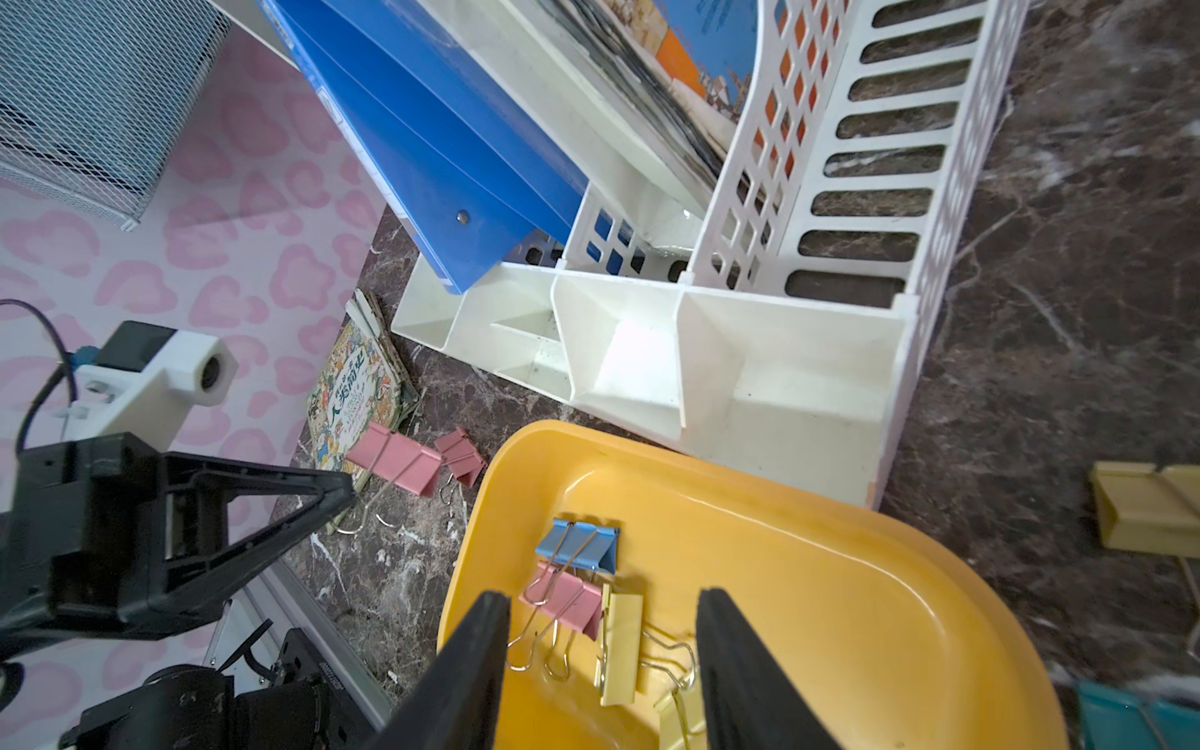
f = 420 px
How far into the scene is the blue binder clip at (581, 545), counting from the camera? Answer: That's 263 millimetres.
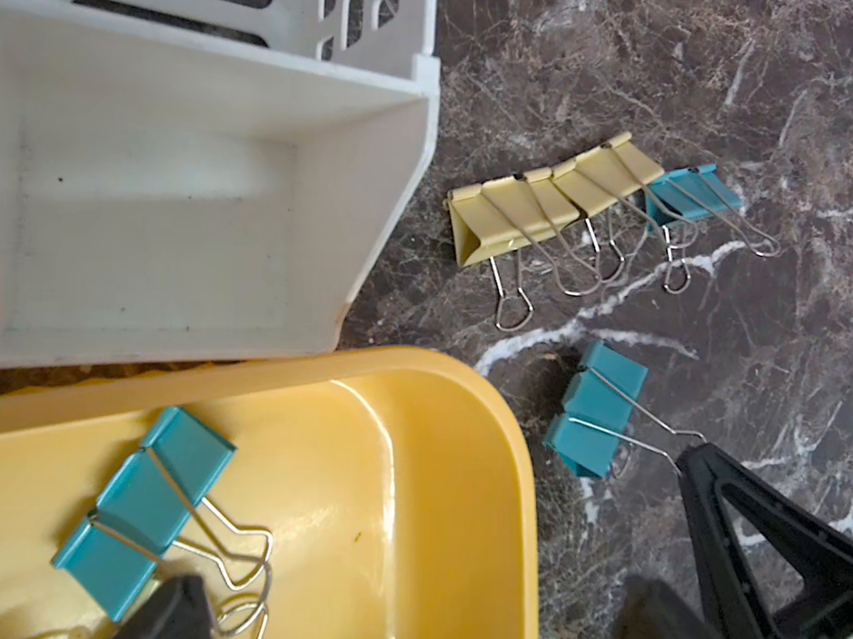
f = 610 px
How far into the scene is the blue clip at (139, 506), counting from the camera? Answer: That's 176 millimetres.
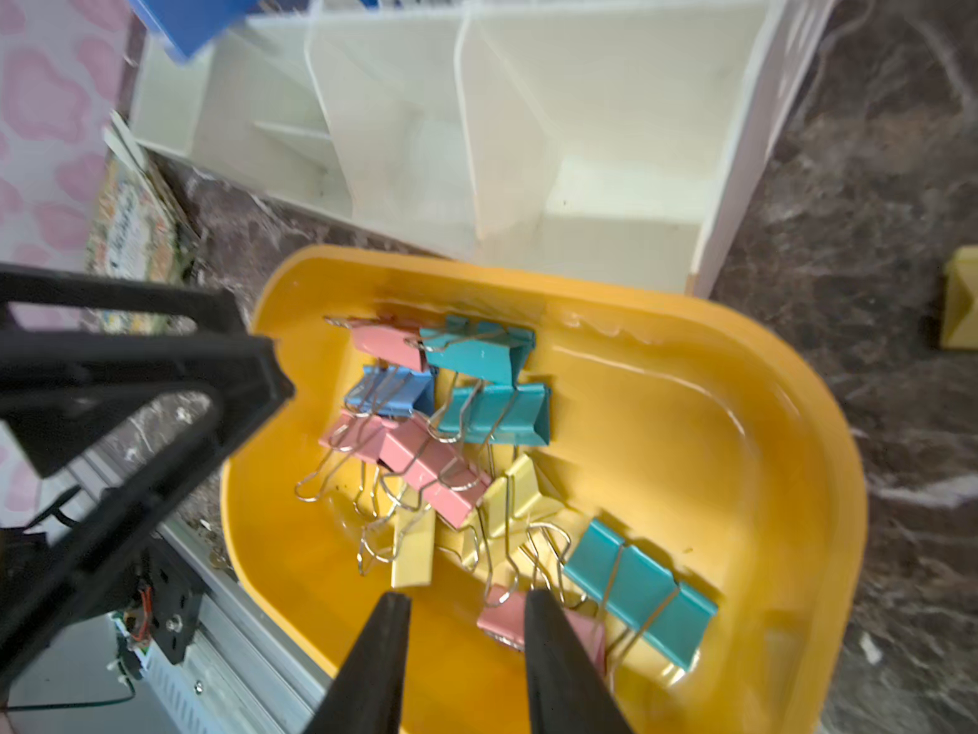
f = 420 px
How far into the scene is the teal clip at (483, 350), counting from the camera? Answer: That's 191 millimetres.
